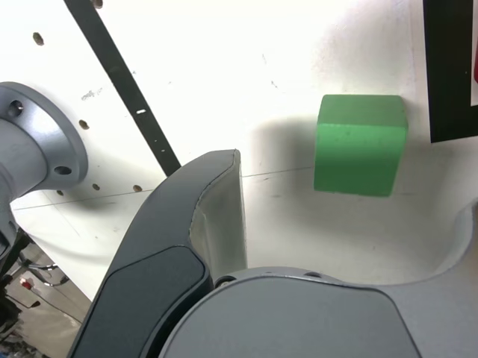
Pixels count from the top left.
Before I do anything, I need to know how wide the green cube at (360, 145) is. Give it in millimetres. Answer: Maybe 39 mm.
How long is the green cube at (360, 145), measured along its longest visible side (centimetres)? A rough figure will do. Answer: I make the green cube at (360, 145) about 5 cm.
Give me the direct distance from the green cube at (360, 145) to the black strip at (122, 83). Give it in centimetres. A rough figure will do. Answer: Straight line: 16 cm.
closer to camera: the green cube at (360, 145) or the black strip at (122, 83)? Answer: The green cube, by the look of it.
